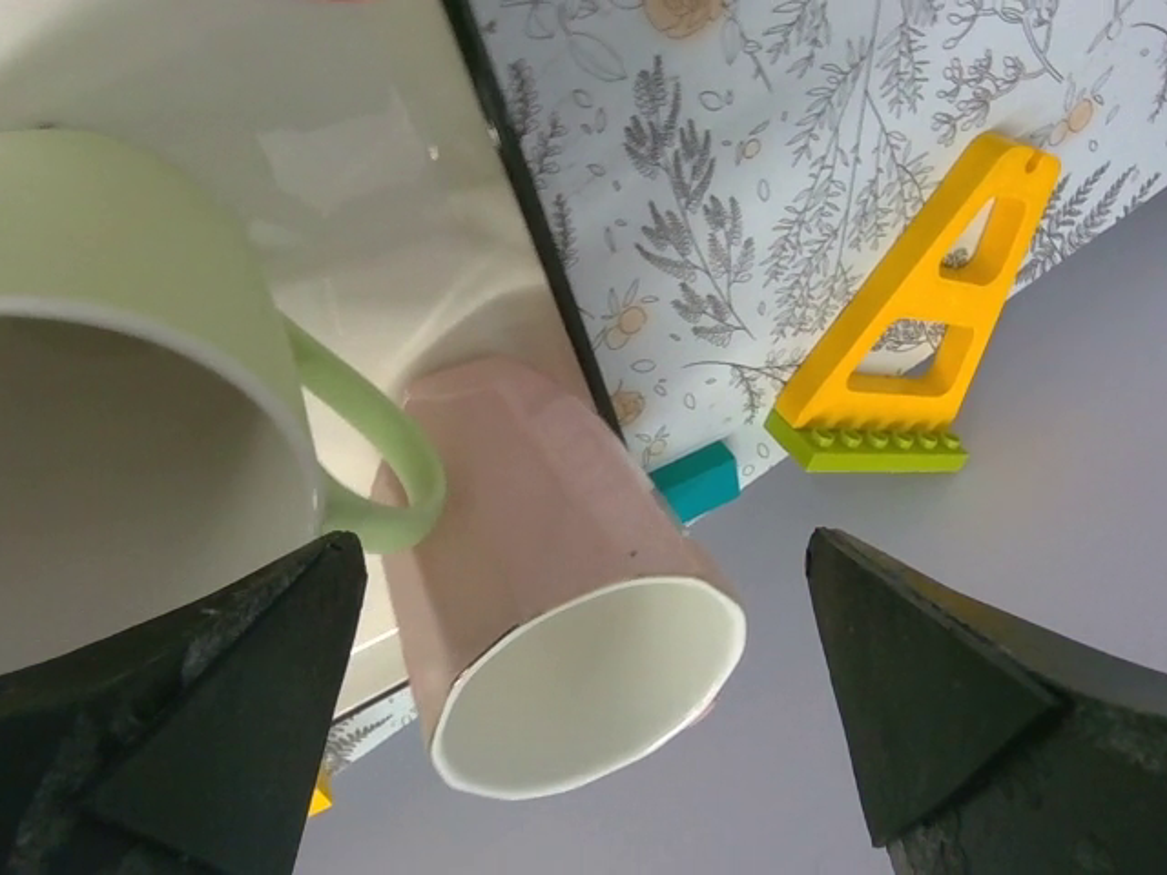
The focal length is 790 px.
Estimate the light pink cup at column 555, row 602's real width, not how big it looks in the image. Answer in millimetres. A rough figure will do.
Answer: 73
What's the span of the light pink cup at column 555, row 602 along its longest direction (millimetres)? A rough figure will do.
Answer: 122
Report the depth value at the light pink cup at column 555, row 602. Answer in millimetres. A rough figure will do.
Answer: 164
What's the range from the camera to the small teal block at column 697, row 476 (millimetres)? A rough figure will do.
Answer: 323
